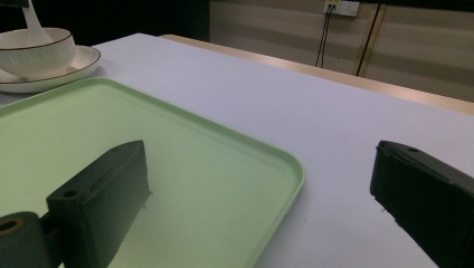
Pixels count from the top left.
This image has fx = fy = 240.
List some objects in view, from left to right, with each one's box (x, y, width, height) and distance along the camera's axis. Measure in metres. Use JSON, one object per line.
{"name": "white saucer", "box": [0, 46, 101, 47], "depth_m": 0.444}
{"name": "green tray", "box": [0, 78, 305, 190], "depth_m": 0.217}
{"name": "white bowl", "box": [0, 28, 76, 51], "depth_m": 0.357}
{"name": "white spoon", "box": [22, 0, 31, 47], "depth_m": 0.400}

